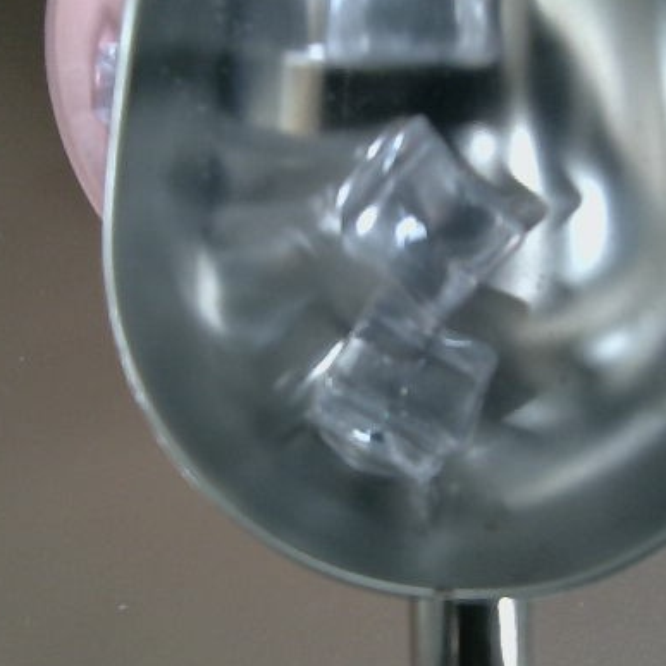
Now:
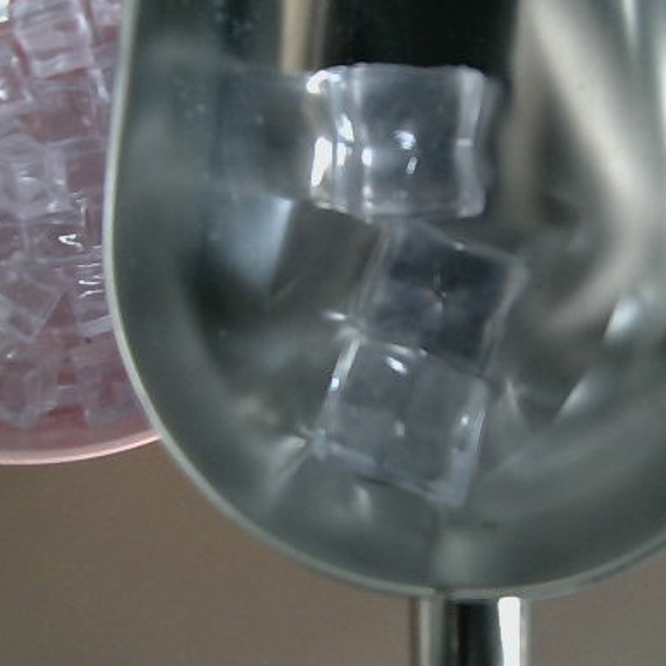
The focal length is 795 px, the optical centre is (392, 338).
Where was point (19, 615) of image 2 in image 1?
[220, 542]
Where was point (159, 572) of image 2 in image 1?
hidden
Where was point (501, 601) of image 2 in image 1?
on the gripper
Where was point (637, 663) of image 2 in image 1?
out of view
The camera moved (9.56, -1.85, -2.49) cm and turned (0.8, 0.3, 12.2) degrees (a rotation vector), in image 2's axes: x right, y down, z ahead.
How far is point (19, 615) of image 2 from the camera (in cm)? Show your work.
Match in image 1: (220, 542)
Lens distortion: small
Without the rotation = (220, 542) rotated by (-0.8, -0.3, -12.2) degrees = (263, 586)
Shift in x = 263 - 19 = 244 px
Pixels from centre = 263 - 392 = -129 px
Depth = (focal length * move right - pixels from centre * move ahead) / shift = (795 * 9.56 - (-129) * (-2.49)) / 244 = (7600.2 - 321.21) / 244 = 7278.99 / 244 = 29.8 cm
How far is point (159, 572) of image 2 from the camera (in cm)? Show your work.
Match in image 1: hidden, so can't triangulate
Depth by eye: about 30.6 cm
